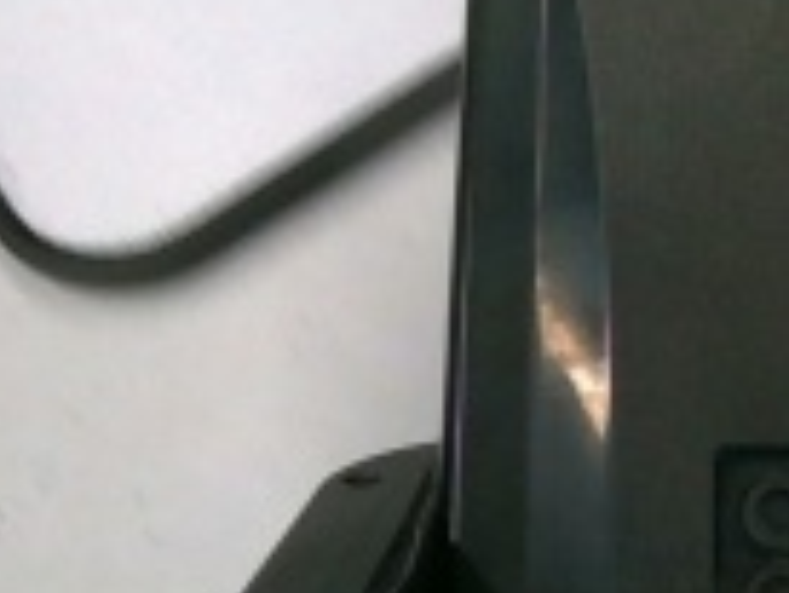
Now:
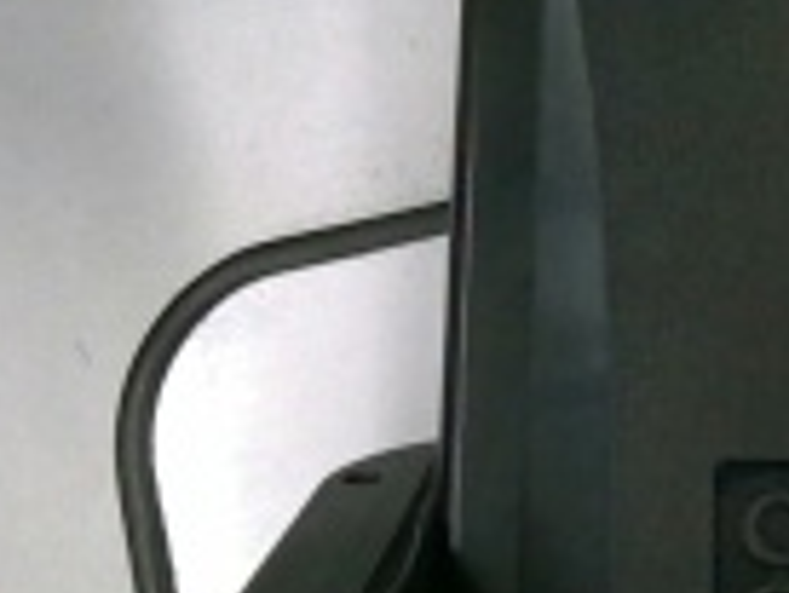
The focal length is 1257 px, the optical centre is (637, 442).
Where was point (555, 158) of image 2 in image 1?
moved
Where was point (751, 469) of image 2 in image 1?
moved
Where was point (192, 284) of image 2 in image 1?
out of view
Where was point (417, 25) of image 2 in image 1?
out of view
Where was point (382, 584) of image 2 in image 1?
on the gripper
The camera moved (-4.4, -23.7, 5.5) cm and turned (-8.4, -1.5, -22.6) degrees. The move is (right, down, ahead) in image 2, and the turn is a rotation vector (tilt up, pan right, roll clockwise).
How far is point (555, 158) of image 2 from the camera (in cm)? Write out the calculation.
Same point in image 1: it moved, so can't triangulate
Depth by eye ≈ 8.3 cm
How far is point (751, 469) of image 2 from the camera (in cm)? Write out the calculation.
Same point in image 1: it moved, so can't triangulate
Depth by eye ≈ 7.9 cm
